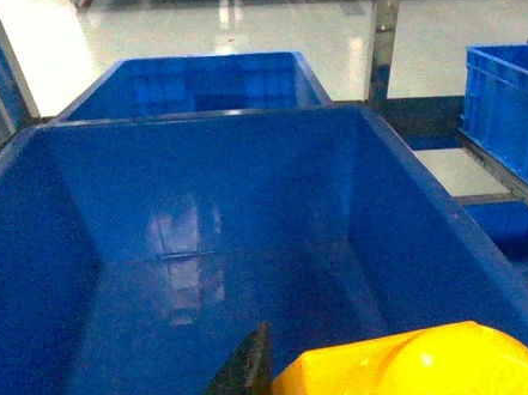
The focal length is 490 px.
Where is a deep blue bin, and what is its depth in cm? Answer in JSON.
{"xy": [145, 86], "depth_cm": 90.8}
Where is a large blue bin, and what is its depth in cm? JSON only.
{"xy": [113, 256], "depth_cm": 57.1}
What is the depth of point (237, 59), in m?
0.899
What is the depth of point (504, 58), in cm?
96.6
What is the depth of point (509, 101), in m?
0.809
